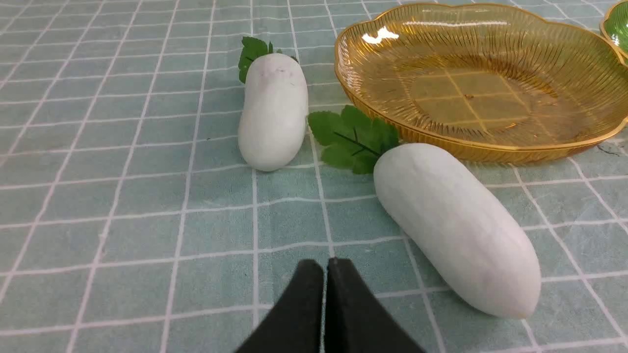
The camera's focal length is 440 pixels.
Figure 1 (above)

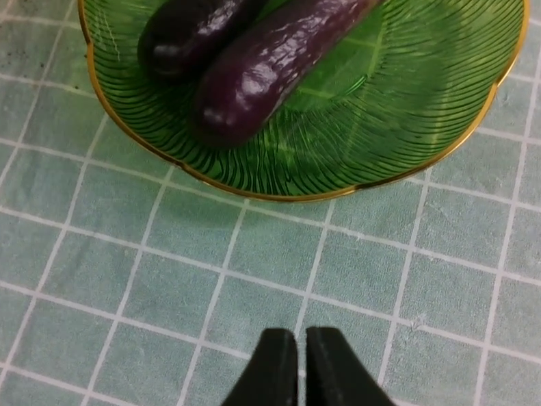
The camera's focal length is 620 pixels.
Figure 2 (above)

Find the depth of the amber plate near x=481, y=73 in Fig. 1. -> 43.2 cm
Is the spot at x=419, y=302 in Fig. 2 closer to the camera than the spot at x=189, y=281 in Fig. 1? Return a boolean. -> false
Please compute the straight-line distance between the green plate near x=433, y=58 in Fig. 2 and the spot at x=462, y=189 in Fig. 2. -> 8.4 cm
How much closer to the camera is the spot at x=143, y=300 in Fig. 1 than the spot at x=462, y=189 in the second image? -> 9.7 cm
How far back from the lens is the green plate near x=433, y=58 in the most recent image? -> 37.2 cm
